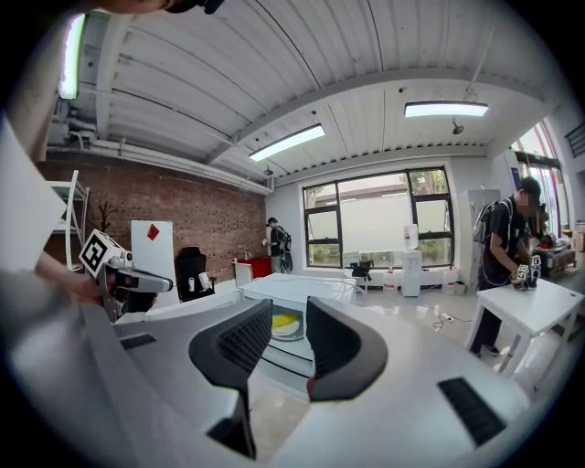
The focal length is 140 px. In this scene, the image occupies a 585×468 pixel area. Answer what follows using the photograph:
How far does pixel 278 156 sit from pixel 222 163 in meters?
1.248

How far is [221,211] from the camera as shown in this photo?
285.1 centimetres

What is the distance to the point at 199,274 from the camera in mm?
2019

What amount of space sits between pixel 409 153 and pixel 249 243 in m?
4.250

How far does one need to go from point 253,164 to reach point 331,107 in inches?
80.96

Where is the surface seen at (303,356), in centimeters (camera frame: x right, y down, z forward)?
(4.3, 44.1, 39.0)

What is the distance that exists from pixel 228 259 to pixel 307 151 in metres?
2.867

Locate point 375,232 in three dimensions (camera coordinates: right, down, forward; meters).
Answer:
(1.944, 0.005, 2.929)

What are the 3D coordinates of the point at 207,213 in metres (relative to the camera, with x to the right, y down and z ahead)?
(-1.727, -0.388, 2.547)

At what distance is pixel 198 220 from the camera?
2396 mm

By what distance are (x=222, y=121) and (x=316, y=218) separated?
2.983 metres

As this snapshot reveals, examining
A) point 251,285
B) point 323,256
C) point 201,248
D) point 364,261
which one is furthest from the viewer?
point 323,256

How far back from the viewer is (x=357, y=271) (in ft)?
8.304

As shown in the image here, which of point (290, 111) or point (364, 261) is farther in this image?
point (364, 261)

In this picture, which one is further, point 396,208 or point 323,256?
point 323,256

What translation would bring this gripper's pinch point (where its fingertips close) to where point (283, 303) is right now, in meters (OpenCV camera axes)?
(-0.019, 0.183, 0.324)

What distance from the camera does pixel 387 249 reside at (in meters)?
2.789

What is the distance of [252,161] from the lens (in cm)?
280.8

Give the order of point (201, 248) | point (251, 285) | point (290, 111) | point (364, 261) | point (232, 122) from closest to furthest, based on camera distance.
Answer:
point (251, 285)
point (290, 111)
point (232, 122)
point (201, 248)
point (364, 261)

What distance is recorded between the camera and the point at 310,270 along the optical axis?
3.460m

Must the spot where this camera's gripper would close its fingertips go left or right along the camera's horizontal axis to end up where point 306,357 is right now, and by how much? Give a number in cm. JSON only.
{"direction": "right", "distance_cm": 5.9}

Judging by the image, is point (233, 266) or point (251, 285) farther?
point (233, 266)

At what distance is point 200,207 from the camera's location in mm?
2436

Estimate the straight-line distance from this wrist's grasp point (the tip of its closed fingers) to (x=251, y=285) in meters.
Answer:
0.510

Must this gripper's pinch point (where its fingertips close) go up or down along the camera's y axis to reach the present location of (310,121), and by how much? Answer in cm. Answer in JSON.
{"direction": "up", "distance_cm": 171.8}

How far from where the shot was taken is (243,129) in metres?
1.793

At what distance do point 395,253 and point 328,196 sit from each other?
2.160 meters
